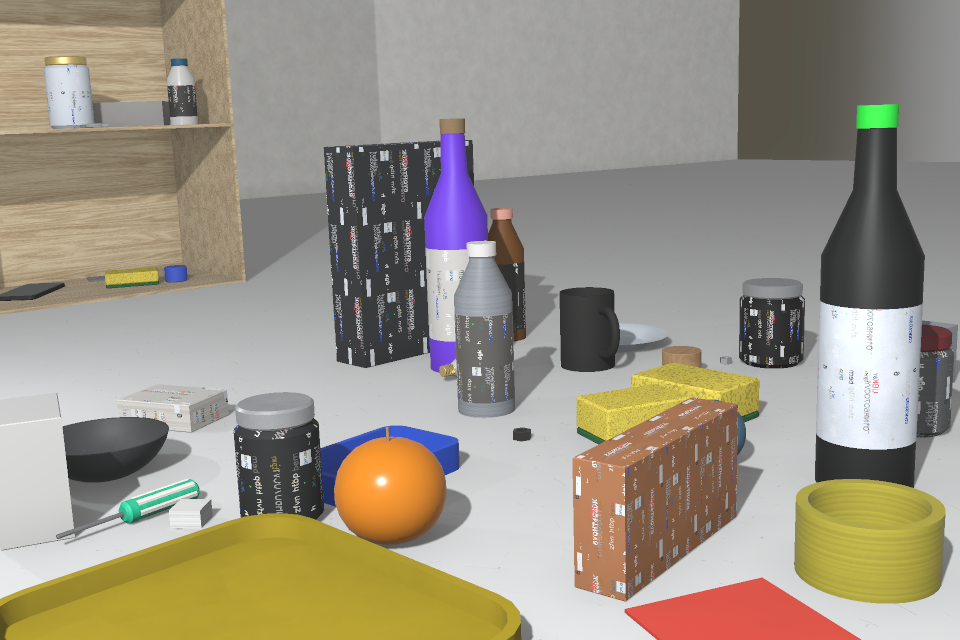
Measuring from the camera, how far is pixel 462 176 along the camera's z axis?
123.8 cm

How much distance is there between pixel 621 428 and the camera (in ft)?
3.148

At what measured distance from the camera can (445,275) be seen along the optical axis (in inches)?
48.77

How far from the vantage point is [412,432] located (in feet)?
3.141

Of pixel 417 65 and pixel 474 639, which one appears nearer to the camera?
pixel 474 639

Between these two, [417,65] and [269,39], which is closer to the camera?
[269,39]

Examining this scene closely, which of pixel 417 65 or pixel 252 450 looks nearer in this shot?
pixel 252 450

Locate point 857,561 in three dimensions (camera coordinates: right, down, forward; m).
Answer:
(0.232, 0.149, 0.646)

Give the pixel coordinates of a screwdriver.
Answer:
[147, 504]

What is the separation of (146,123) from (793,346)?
1313 mm

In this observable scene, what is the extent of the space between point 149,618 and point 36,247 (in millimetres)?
1611

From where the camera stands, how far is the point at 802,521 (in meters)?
0.676

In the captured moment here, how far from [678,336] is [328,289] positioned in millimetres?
747

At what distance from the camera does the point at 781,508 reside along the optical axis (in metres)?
0.805

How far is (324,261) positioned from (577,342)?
1175 mm

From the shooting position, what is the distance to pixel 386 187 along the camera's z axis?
129.5 cm

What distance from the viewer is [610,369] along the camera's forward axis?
4.124 ft

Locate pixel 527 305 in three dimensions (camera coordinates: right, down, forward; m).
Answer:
(0.077, -0.023, 1.697)
